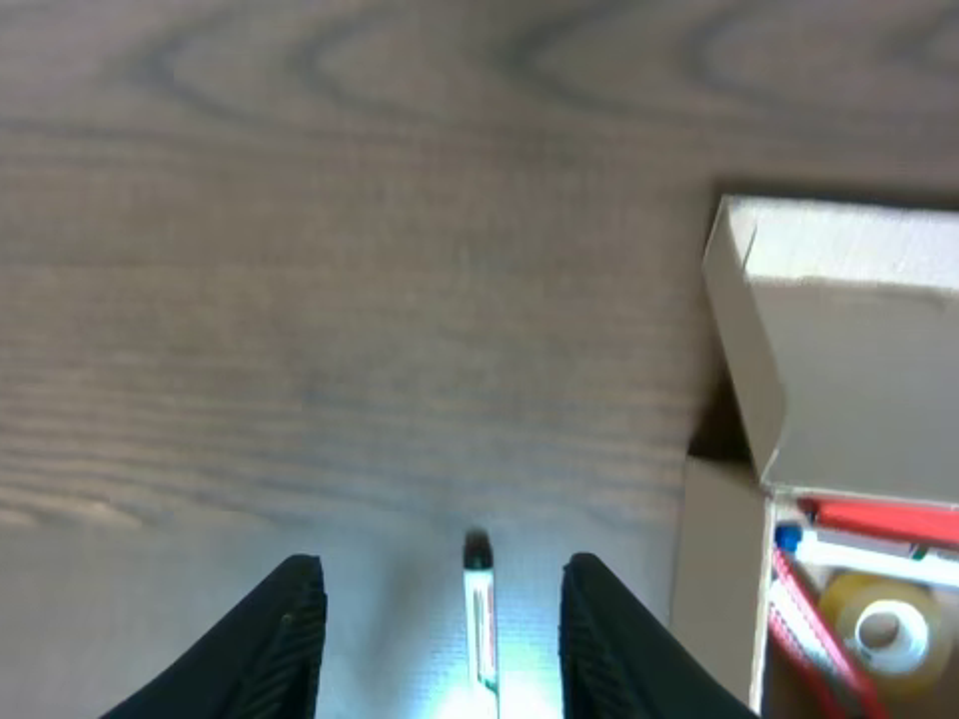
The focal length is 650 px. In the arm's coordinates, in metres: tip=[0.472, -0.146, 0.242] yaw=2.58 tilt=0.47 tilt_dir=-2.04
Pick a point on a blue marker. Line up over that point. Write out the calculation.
Blue marker: pixel (826, 548)
Going straight down, the gripper lands at: (454, 428)
Error right in the image ≈ 0.174 m
Error up in the image ≈ -0.050 m
Image right, in the arm's axes = (cos(yaw), sin(yaw)) = (cos(2.58), sin(2.58)) = (-0.846, 0.533)
Image up, in the arm's axes = (-sin(yaw), cos(yaw)) = (-0.533, -0.846)
Move = error right * image right + error up * image up = 0.174 * (-0.846, 0.533) + (-0.050) * (-0.533, -0.846) = (-0.121, 0.135) m
Target = tip + move = (0.472, -0.146) + (-0.121, 0.135) = (0.351, -0.011) m
Distance to move = sqrt((-0.121)^2 + 0.135^2) = 0.181 m
Already lined up (within 0.02 m)? 0.181 >= 0.02, so no
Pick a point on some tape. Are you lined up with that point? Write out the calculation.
Tape: pixel (884, 618)
Going straight down, the gripper lands at: (454, 428)
Error right in the image ≈ 0.213 m
Error up in the image ≈ -0.089 m
Image right, in the arm's axes = (cos(yaw), sin(yaw)) = (cos(2.58), sin(2.58)) = (-0.846, 0.533)
Image up, in the arm's axes = (-sin(yaw), cos(yaw)) = (-0.533, -0.846)
Move = error right * image right + error up * image up = 0.213 * (-0.846, 0.533) + (-0.089) * (-0.533, -0.846) = (-0.133, 0.189) m
Target = tip + move = (0.472, -0.146) + (-0.133, 0.189) = (0.339, 0.043) m
Distance to move = sqrt((-0.133)^2 + 0.189^2) = 0.231 m
Lined up (within 0.02 m)? 0.231 >= 0.02, so no
